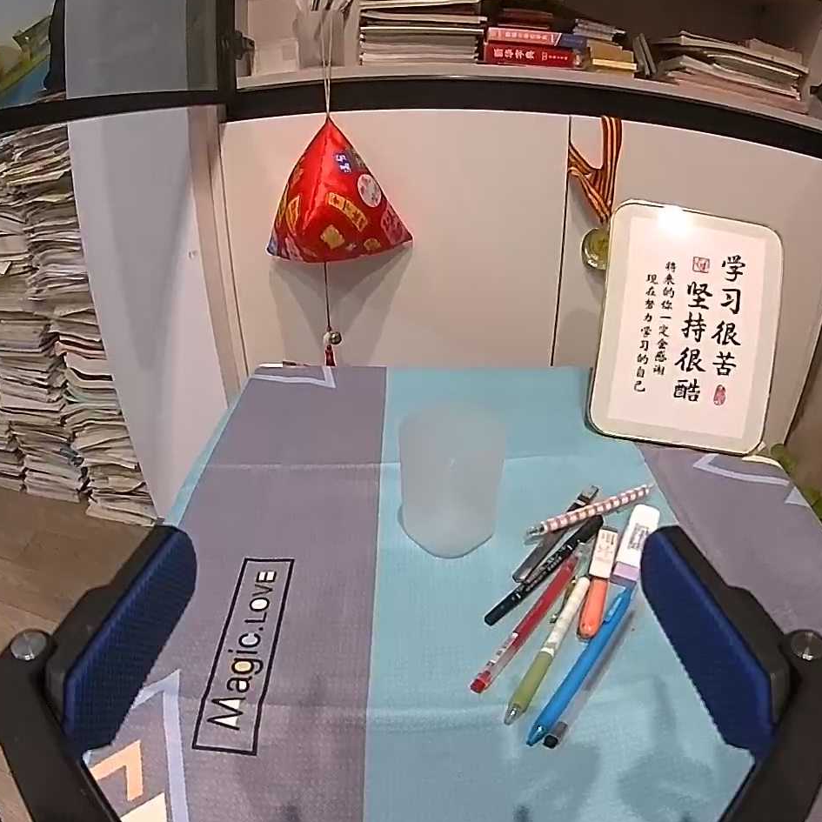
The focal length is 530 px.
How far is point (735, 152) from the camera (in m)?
0.683
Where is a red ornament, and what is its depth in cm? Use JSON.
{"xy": [337, 212], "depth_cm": 63.1}
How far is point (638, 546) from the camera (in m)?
0.366
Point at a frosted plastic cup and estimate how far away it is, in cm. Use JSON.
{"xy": [444, 511], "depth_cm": 36.5}
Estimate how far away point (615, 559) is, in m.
0.368
